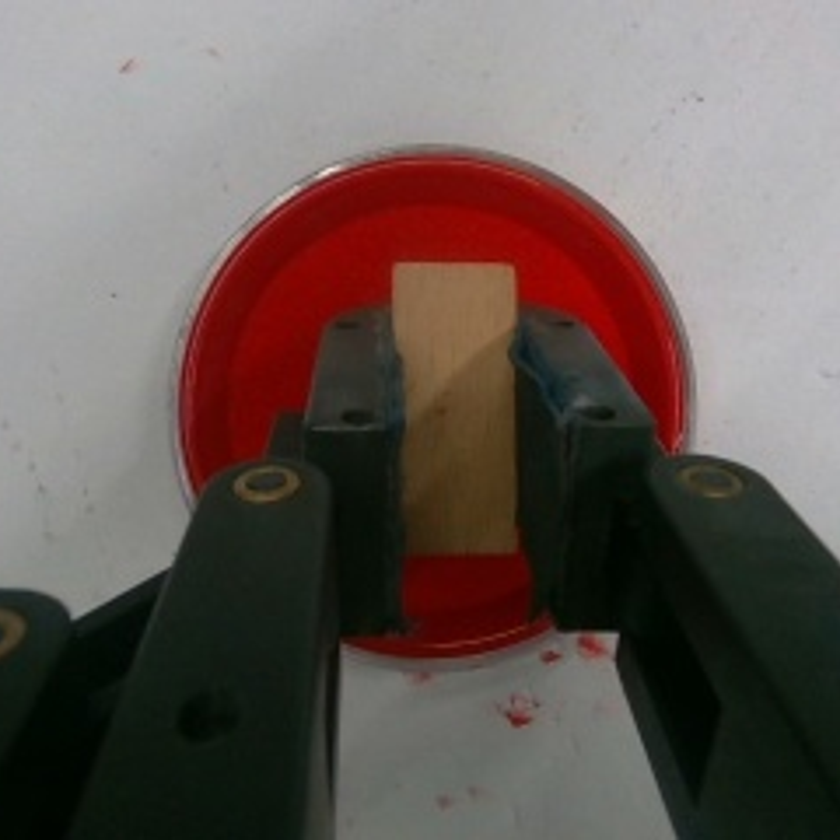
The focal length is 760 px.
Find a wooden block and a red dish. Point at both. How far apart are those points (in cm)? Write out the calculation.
Wooden block: at (453, 295), depth ≈ 10.3 cm
Red dish: at (428, 204), depth ≈ 11.8 cm
Gap in the image plane ≈ 1.7 cm
Depth gap = 11.8 − 10.3 = 1.5 cm
Straight-line distance = √(gap in the image plane² + depth gap²) = √(1.7² + 1.5²) = 2.3 cm
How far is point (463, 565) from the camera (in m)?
0.107
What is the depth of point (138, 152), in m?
0.133
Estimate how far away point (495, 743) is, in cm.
12.5
